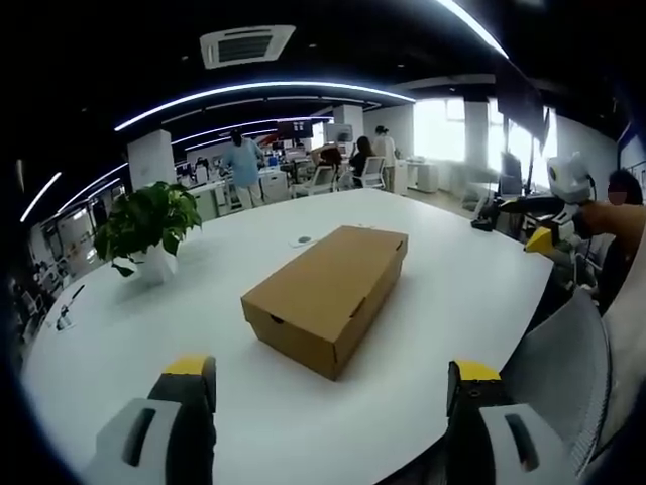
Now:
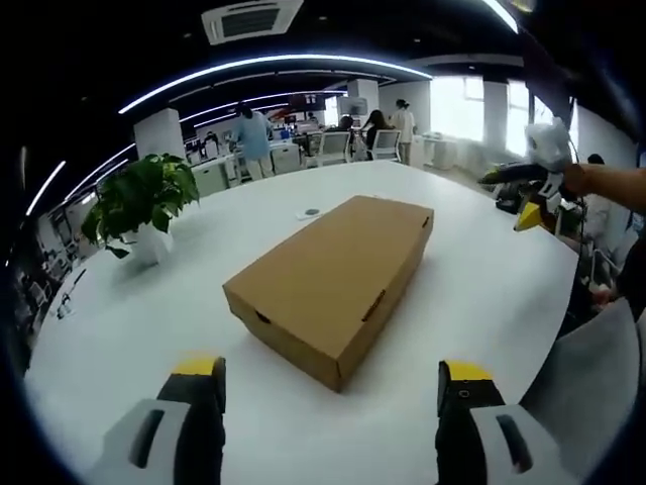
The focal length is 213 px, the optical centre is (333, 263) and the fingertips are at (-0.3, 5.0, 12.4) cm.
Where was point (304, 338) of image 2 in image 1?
[308, 329]
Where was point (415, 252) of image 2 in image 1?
[391, 269]
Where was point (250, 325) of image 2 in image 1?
[259, 331]
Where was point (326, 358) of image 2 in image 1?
[324, 342]
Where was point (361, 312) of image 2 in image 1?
[349, 312]
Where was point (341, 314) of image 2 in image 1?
[333, 313]
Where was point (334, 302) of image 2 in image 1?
[329, 306]
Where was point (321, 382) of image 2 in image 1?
[319, 373]
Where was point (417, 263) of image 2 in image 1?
[395, 278]
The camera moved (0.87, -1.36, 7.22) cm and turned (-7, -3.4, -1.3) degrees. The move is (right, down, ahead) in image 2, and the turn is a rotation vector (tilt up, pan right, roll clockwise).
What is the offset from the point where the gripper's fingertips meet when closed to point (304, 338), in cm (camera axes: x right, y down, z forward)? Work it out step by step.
In image 1: (308, 329)
Lens distortion: small
With the camera's turn undone = (308, 329) rotated by (7, 3.4, 1.3) degrees = (320, 301)
Disparity in y = 301 - 338 = -37 px
Pixels from centre = 301 - 263 = 38 px
Depth = (focal length * move down - pixels from centre * move ahead) / disparity = (213 * (-1.36) - 38 * 7.22) / (-37) = (-289.68 - 274.36) / (-37) = -564.04 / (-37) = 15.2 cm
Right of the camera: about -2.1 cm
Down from the camera: about 5.6 cm
Offset = (right, down, depth) - fingertips = (-2.1, 5.6, 15.2) - (-0.3, 5.0, 12.4) = (-1.8, 0.6, 2.8) cm
Would the fingertips close on that exact spot? no
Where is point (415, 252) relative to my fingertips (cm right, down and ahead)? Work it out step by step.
In image 1: (391, 269)
Lens distortion: too large to triangulate
Depth by eye: about 25.9 cm
Right of the camera: about 10.6 cm
Down from the camera: about -1.4 cm
Offset = (right, down, depth) - fingertips = (10.6, -1.4, 25.9) - (-0.3, 5.0, 12.4) = (10.9, -6.4, 13.5) cm
Would the fingertips close on that exact spot? no
